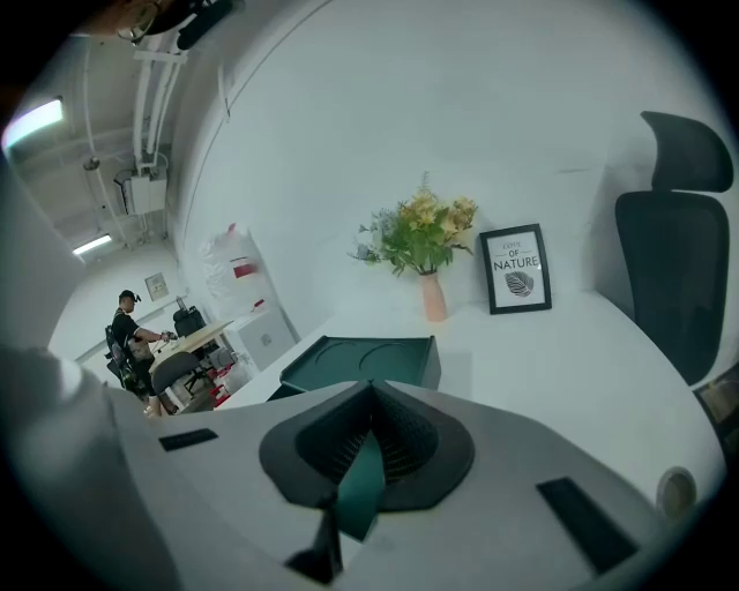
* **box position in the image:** column 364, row 360
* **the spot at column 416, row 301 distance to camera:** 54cm
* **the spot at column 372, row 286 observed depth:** 60cm
